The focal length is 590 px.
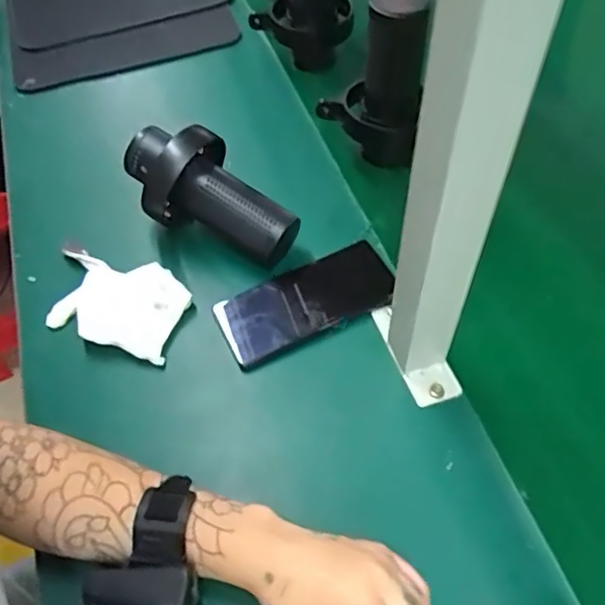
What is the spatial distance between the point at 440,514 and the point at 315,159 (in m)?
0.381

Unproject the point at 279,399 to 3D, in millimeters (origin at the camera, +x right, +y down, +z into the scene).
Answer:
(-19, 82, 498)

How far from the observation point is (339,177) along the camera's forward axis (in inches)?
24.27

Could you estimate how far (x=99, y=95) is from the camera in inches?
28.63

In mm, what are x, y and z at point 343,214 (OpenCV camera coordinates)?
(42, -89, 591)

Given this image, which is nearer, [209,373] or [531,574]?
[531,574]

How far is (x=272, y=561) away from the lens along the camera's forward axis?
36.9 centimetres

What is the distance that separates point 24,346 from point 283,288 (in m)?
0.239

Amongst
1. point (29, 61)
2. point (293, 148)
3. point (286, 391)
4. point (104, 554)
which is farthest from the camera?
point (29, 61)

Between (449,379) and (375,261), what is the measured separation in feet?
0.425

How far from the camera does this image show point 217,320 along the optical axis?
1.732ft

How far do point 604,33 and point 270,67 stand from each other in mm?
460

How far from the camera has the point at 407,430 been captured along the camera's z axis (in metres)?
0.471

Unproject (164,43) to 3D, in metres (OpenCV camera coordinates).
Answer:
(-0.181, -0.340, 0.769)

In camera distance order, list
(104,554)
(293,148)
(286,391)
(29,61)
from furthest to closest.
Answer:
(29,61) → (293,148) → (286,391) → (104,554)

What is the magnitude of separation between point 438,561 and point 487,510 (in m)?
0.052

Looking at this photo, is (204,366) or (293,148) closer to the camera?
(204,366)

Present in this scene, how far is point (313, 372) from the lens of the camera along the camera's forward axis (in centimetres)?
50.0

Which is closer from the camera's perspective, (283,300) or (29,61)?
(283,300)

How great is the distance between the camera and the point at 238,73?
2.442ft

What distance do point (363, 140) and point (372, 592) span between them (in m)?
0.424

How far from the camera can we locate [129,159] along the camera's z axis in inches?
21.97

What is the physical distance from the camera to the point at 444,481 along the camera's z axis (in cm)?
44.9
